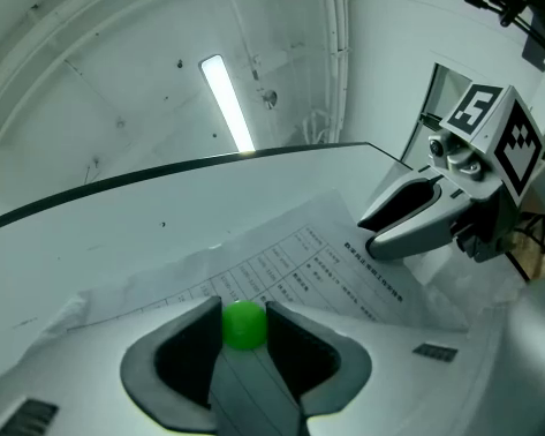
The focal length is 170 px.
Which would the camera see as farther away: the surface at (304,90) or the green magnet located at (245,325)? the surface at (304,90)
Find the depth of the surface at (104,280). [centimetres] approximately 8.1 centimetres
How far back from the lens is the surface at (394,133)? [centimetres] approximately 216.0 centimetres
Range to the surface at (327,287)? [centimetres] approximately 13.3 centimetres
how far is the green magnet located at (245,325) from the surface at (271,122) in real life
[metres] approximately 2.878 metres
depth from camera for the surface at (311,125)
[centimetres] approximately 267.3 centimetres
